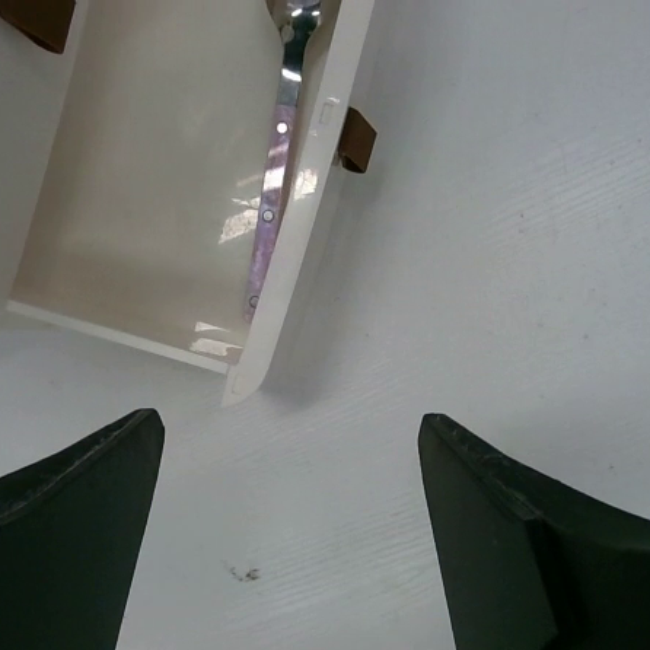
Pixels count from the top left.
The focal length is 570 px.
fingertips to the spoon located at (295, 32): 0.237 meters
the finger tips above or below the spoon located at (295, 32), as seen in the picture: below
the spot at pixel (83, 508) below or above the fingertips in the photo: below
